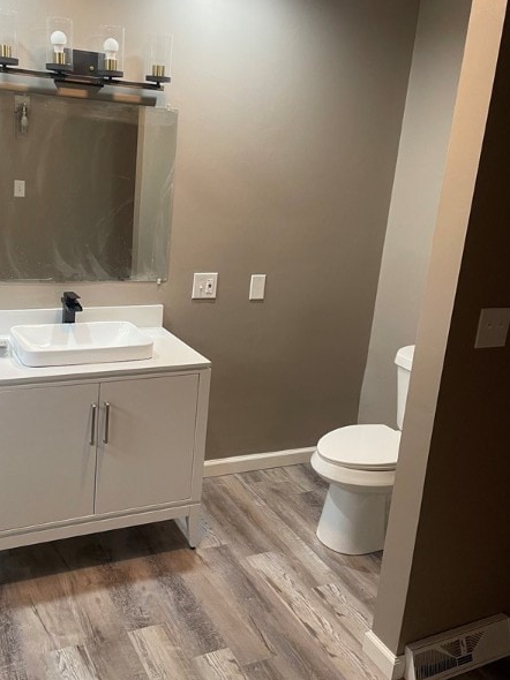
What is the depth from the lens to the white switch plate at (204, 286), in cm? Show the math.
Edges: (204, 272), (204, 300)
True span across the view ~ 12.6 cm
Span in the image = 300 - 272 = 28 px
Focal length ~ 650 px
Depth = focal length * true span / span in the image = 650 * 12.6 / 28 = 292.5 cm
